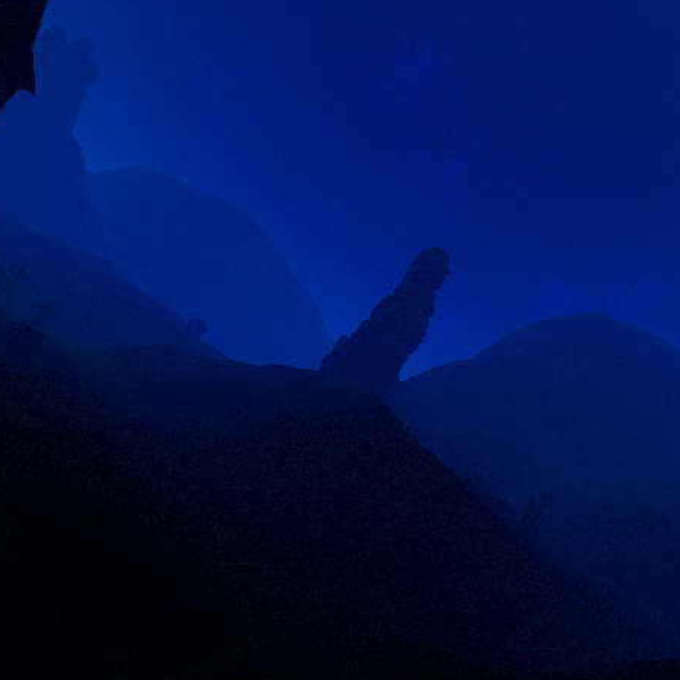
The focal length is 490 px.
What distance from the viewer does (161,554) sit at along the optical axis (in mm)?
19212

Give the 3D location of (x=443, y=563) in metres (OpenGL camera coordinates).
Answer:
(6.55, -14.12, -32.70)

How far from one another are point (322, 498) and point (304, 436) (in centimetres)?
758

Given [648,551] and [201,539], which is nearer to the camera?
[201,539]

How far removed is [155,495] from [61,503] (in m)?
8.27

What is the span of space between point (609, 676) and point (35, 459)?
25.5 m

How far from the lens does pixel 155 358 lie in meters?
64.2

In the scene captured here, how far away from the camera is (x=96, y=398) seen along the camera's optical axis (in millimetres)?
41975

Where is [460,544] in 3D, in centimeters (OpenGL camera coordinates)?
(812, -1371, -3476)

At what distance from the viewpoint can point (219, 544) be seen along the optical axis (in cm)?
2472

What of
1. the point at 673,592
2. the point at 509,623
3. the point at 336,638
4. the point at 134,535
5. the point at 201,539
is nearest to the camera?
the point at 134,535

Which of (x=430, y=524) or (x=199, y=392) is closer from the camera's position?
(x=430, y=524)

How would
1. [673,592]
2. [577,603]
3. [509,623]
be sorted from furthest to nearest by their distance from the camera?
[673,592] → [577,603] → [509,623]

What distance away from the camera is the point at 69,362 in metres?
50.6

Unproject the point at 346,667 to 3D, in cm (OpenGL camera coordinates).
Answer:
(20, -1189, -1900)

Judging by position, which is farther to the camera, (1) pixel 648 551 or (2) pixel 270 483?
(1) pixel 648 551

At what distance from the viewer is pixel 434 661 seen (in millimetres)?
19259

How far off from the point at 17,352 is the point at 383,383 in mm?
47086

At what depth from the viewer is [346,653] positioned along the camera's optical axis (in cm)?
2009

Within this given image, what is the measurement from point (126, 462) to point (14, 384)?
9.25 metres

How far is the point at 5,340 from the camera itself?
139ft

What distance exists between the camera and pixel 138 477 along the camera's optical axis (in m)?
27.3

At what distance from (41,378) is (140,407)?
14.2 meters
